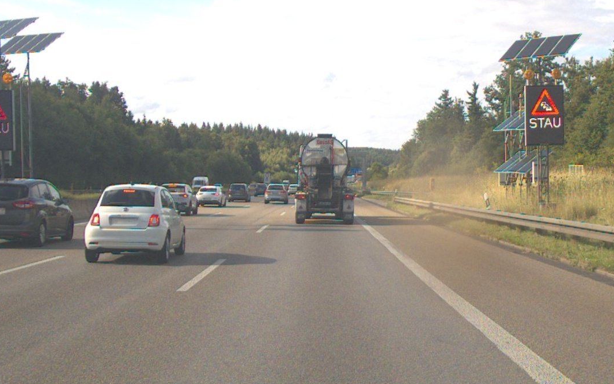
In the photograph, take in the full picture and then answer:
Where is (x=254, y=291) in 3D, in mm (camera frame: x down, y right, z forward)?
(1393, -762, 13703)

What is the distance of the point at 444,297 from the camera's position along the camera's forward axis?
13040 mm

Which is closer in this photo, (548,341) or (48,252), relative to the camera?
(548,341)

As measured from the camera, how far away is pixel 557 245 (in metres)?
21.7

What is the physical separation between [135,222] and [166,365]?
966cm

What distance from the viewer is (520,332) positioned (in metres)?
9.89

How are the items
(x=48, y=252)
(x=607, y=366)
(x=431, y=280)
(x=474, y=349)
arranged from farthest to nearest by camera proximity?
(x=48, y=252)
(x=431, y=280)
(x=474, y=349)
(x=607, y=366)

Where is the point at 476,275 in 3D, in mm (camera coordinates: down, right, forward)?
(1408, 3020, 16442)

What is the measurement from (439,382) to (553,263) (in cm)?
1211

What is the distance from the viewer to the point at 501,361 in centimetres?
823

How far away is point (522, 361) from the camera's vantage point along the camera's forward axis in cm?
822

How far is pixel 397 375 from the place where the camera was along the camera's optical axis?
300 inches

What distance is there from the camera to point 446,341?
940 cm

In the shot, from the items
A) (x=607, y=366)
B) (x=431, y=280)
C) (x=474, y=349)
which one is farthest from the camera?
(x=431, y=280)

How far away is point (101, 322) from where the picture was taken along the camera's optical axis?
10.5 meters

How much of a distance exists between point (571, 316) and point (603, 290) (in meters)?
3.00

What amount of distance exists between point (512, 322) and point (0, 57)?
91.1 feet

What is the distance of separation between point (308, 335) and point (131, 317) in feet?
8.12

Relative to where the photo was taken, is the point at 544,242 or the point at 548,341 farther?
the point at 544,242

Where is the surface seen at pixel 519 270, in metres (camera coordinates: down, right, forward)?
(1.41, 4.02, 17.51)

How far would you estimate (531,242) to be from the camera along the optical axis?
23.8m

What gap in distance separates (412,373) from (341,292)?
6085 mm

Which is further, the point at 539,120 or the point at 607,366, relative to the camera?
the point at 539,120
